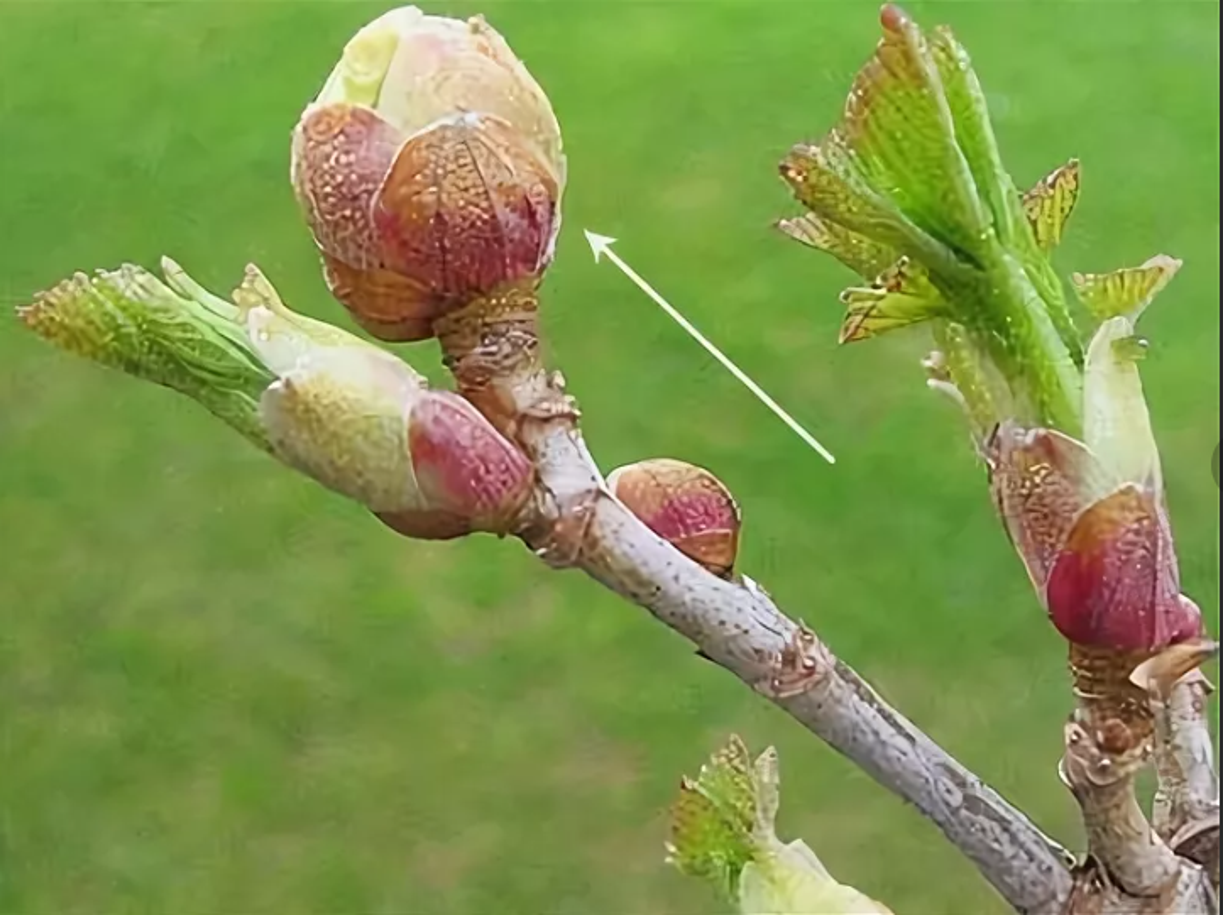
The reddish purple bud at (428,171): how wide?
=> 0.4in
Tell me the distance between the reddish purple bud at (428,171) and the crinkled young leaf at (156,339).
=> 0.5in
So how far away from us is the branch node at (799,665) in this picture?
=> 3.5in
